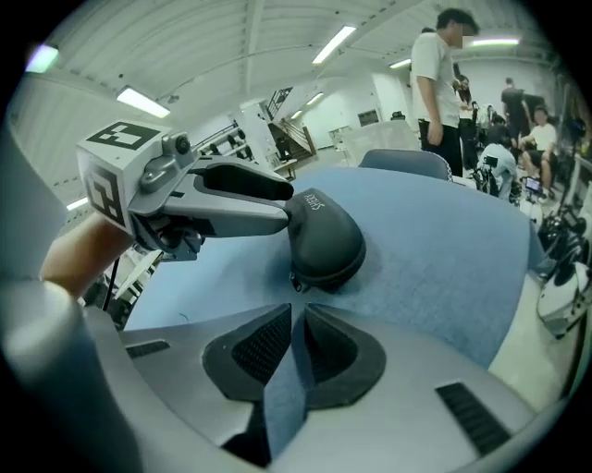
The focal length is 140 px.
<question>How far would I have to move to get from point (367, 236) to point (290, 290) in a straight line?
1. 4.3 in
2. 6.2 in
3. 8.8 in
4. 3.0 in</question>
<answer>1.</answer>
<question>Quick one: depth of point (290, 290)?
1. 4.0 in
2. 5.6 in</question>
<answer>2.</answer>
<question>Which sits in front relative to the camera, point (382, 116) or point (367, 236)?
1. point (367, 236)
2. point (382, 116)</question>
<answer>1.</answer>
<question>Is point (405, 165) or point (233, 144) the nearer one?
1. point (233, 144)
2. point (405, 165)</question>
<answer>2.</answer>
<question>Estimate the true distance between point (252, 157) and point (409, 212).
1. 141.0 in
2. 96.0 in</question>
<answer>1.</answer>
<question>Tell me the distance from the viewpoint to point (409, 212).
1. 2.9 in
2. 6.3 in
3. 9.2 in
4. 4.3 in</question>
<answer>2.</answer>
<question>Please give distance of point (233, 144) from point (382, 116).
1. 108.4 in
2. 171.5 in
3. 429.0 in
4. 271.2 in</question>
<answer>2.</answer>
<question>How far from the camera would you say point (252, 157) is?
1. 67.6 in
2. 117.5 in
3. 204.3 in
4. 355.2 in</question>
<answer>2.</answer>
